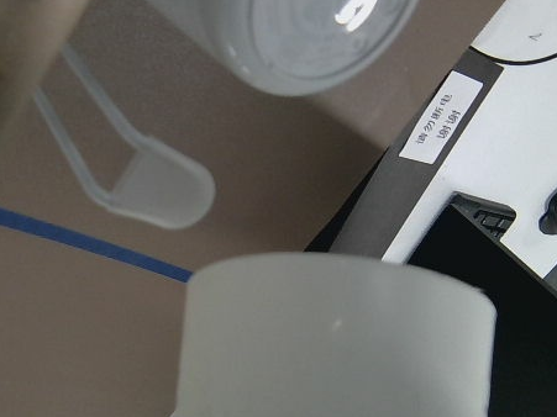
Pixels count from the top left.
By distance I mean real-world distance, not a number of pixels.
Give me the direct distance from pixel column 224, row 73 to pixel column 478, row 333. No need to be exact. Answer in a sentence.
The distance separating pixel column 224, row 73 and pixel column 478, row 333 is roughly 0.22 m.

Give me the direct distance from pixel column 214, row 323 to pixel column 140, row 25. No need to be exact. Answer in a sentence.
The distance separating pixel column 214, row 323 and pixel column 140, row 25 is roughly 0.20 m.

Give me the direct distance from pixel column 82, row 79 to pixel column 5, row 386. No need to be exact. Answer in a sentence.
The distance separating pixel column 82, row 79 and pixel column 5, row 386 is roughly 0.22 m.

What is the depth value of pixel column 214, row 323? No need to be exact. Tell me briefly.
The depth of pixel column 214, row 323 is 0.13 m.

Of pixel column 5, row 386 and pixel column 478, row 333, is the latter farther from the camera?
no

Give me the depth of pixel column 82, row 79. No need to be exact. Answer in a sentence.
The estimated depth of pixel column 82, row 79 from the camera is 0.27 m.

Is distance camera to pixel column 409, row 159 smaller than 1 m?
yes

